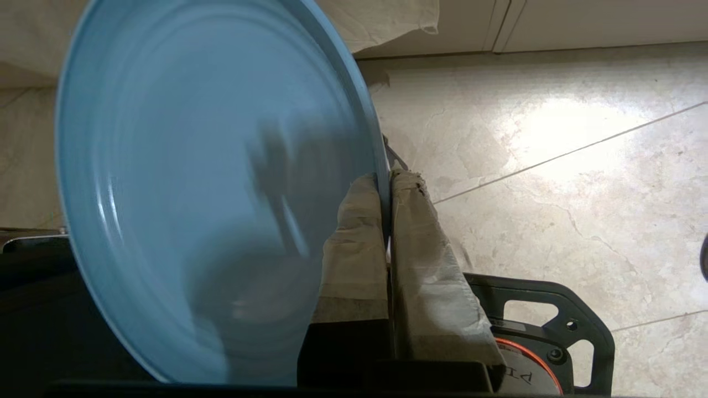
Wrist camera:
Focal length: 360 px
Input: which is deeper pixel (473, 195) or the light-blue plate seen at (183, 182)
Output: pixel (473, 195)
Input: For this photo, is pixel (182, 71) or pixel (643, 95) closer to the camera?
Output: pixel (182, 71)
Input: In this picture, how far from the camera is pixel (95, 53) (centimetres)? Round it. Leave out the unit.
Output: 16
Input: Estimate the distance from the camera to pixel (424, 151). I need it in centimetres. Round it. Leave out the unit.
Output: 68
